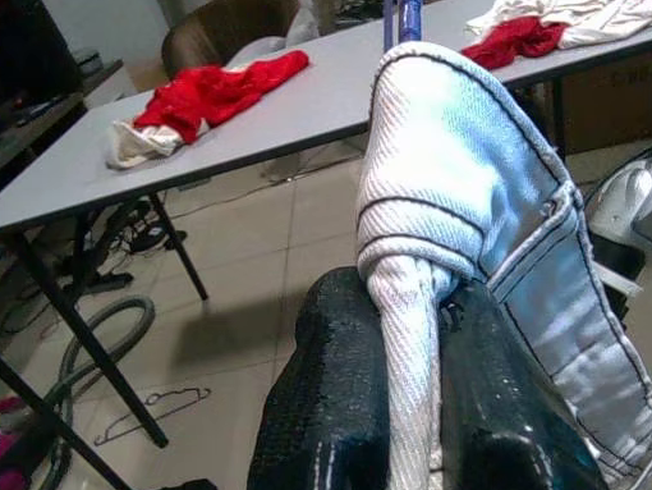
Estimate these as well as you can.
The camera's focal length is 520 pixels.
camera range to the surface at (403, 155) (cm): 8.0
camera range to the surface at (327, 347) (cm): 6.7
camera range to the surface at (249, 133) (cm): 91.4
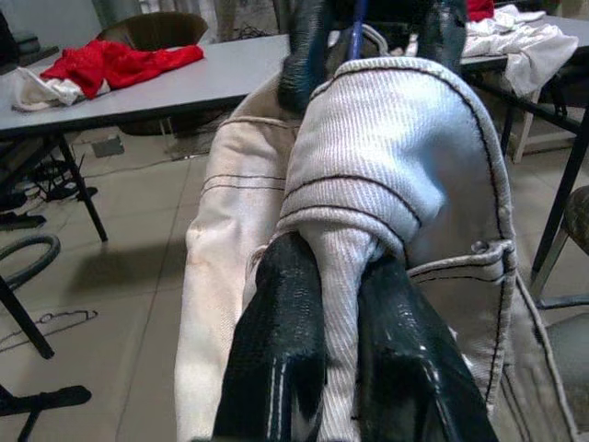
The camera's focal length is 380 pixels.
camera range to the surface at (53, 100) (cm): 77.8
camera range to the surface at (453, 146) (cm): 8.1
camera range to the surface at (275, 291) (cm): 6.5
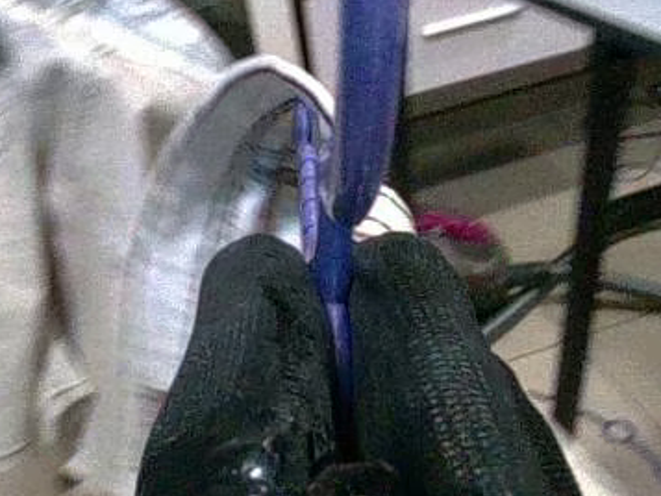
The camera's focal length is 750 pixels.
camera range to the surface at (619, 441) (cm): 98.8
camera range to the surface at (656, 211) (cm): 74.6
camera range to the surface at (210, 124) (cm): 17.4
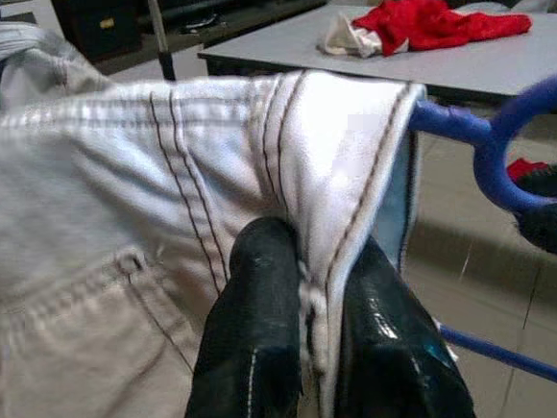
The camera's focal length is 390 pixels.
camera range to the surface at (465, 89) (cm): 67.3
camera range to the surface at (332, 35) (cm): 83.0
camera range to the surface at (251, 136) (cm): 9.5
